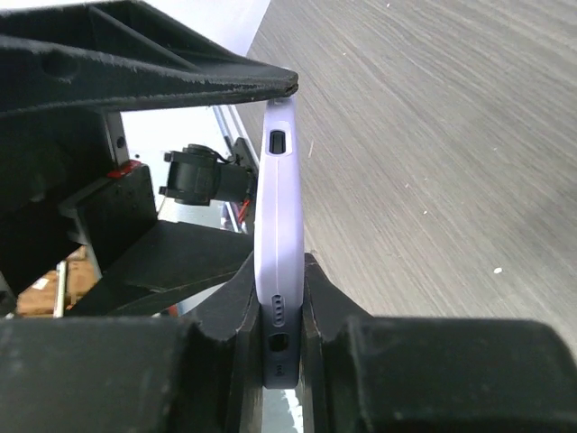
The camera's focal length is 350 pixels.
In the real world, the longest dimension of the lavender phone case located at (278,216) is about 4 inches.
